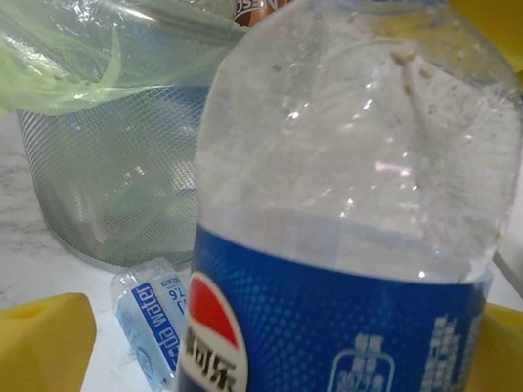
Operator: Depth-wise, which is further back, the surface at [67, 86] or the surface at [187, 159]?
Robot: the surface at [187, 159]
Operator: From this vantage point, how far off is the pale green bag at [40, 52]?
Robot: 196 mm
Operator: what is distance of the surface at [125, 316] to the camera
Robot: 319 mm
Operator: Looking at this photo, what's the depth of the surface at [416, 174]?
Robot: 61 mm
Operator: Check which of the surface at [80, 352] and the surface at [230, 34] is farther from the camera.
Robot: the surface at [230, 34]
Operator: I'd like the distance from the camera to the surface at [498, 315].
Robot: 81 mm
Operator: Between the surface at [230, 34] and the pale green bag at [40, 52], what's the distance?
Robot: 100 mm
